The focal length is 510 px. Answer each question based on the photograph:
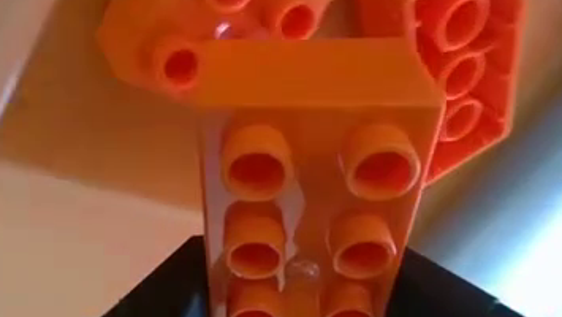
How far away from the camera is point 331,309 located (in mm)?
82

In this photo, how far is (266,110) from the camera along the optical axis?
0.066 metres

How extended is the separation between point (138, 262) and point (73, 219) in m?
0.030

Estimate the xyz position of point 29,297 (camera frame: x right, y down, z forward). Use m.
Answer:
(-0.074, 0.041, 0.142)

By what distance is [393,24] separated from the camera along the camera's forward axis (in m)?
0.121

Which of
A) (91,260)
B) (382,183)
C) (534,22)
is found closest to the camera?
(382,183)

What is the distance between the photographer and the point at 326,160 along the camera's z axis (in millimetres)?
70

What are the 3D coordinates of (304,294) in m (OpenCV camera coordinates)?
(0.004, 0.023, 0.085)

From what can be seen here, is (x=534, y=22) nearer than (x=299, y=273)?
No

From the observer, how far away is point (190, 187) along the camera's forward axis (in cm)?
14.8

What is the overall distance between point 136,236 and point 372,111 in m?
0.103

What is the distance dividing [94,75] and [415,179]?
0.076m

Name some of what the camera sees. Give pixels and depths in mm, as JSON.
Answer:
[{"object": "orange tray", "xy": [26, 202], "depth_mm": 122}, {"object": "orange-red block", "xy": [306, 202], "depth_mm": 74}]

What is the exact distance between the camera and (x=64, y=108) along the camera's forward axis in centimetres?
11.3

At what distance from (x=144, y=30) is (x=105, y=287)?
0.094m

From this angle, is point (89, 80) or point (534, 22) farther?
point (534, 22)

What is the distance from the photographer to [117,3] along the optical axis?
0.331 feet

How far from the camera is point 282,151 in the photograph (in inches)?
2.62
